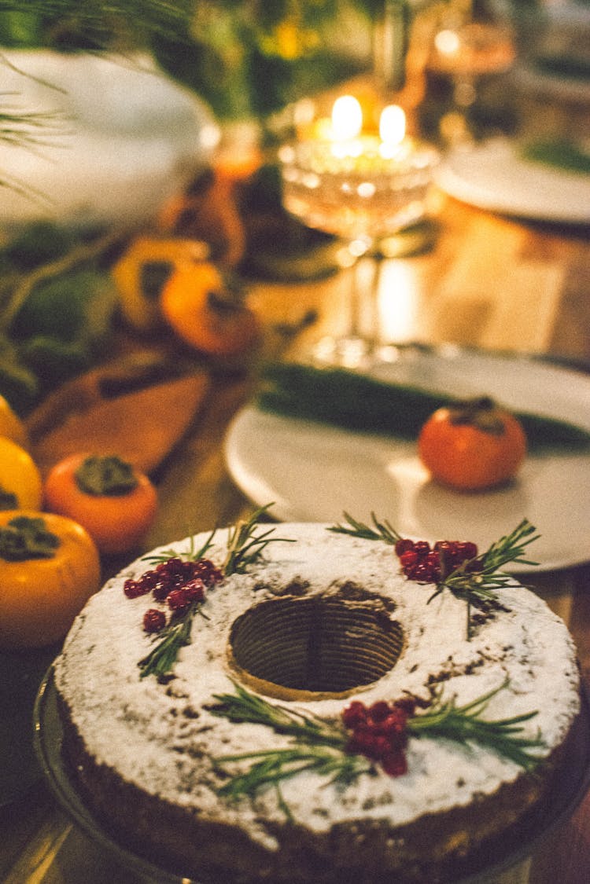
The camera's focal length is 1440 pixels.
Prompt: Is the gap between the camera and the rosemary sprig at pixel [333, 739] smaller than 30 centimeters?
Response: No.

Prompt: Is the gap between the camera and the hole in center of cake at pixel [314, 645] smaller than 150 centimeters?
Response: Yes.

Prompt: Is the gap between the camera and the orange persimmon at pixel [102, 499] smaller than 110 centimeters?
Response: Yes.

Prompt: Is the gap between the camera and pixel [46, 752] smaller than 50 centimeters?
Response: No.

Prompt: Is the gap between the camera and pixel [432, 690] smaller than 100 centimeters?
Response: Yes.

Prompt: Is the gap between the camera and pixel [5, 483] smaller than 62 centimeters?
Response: No.

